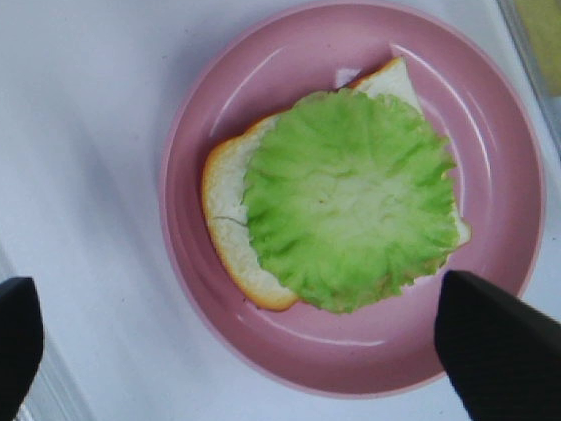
**Question:** Along the direction of approach, how far does the plate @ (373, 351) lie ahead of the tips in millimetres? Roughly is fine.
**Answer:** 123 mm.

**Question:** Before approaching the plate, how far must I move horizontally and vertically to be lined up in millimetres? Roughly is fine.
**Answer:** Right: 77 mm, then down: 117 mm.

